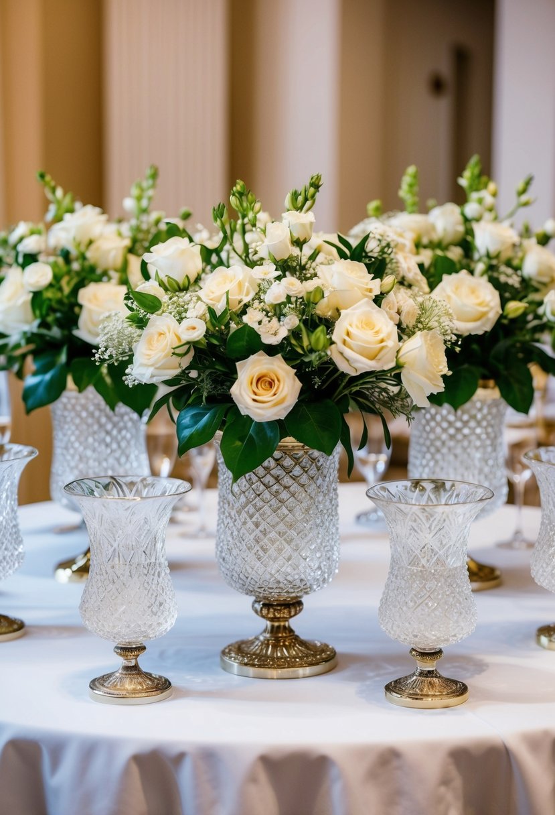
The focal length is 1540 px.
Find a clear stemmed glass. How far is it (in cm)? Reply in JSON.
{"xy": [128, 576], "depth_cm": 145.2}
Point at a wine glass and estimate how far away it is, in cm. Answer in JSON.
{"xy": [518, 470], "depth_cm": 210.4}
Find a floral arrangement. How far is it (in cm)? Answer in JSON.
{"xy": [278, 332], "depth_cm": 143.6}
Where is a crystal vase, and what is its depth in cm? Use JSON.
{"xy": [279, 554], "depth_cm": 152.4}
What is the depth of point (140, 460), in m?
1.976
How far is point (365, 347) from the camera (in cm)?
141.7
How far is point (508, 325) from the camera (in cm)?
190.4
